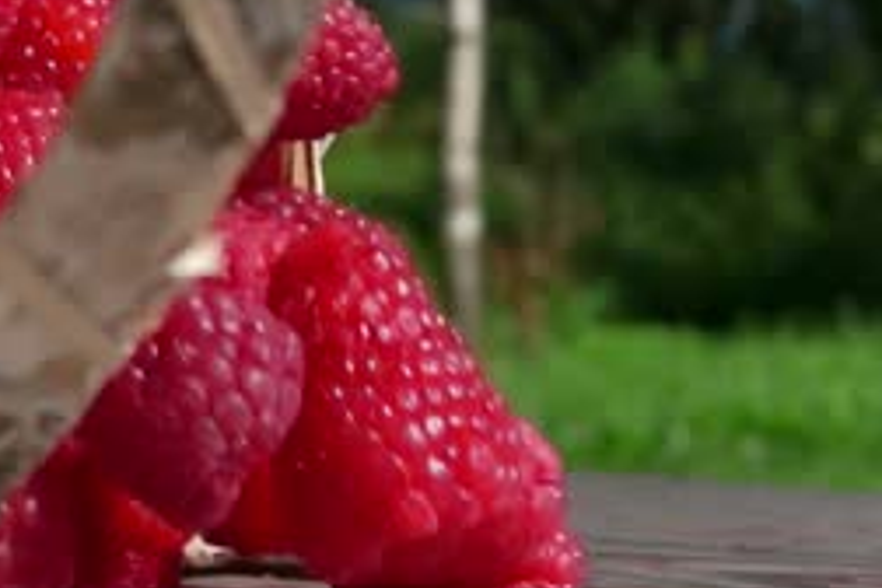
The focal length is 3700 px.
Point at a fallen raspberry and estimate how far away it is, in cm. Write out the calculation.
Position in the image: (397, 428)
Opposite edges: (313, 225), (463, 582)
Apparent size = sqrt((463 - 313)**2 + (582 - 225)**2) = 387 px
Real size ~ 2.9 cm
Depth = focal length * real size / apparent size = 3700 * 2.9 / 387 = 27.7 cm
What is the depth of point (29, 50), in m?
0.307
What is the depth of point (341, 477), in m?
0.275
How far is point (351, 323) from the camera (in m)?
0.277
